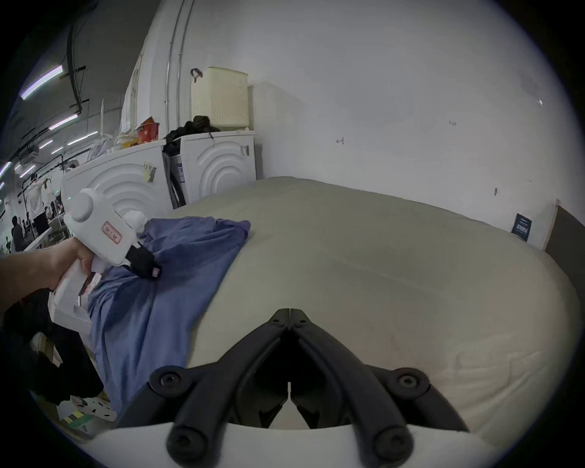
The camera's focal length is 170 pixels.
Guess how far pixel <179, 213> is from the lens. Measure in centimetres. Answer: Approx. 62.6 cm
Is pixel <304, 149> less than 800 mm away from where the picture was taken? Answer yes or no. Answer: No
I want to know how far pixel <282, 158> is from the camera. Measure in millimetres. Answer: Approx. 1195 mm
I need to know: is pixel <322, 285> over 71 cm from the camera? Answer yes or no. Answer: No
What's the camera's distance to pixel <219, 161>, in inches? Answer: Approx. 36.7 in
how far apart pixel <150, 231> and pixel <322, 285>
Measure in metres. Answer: Approx. 0.562 m
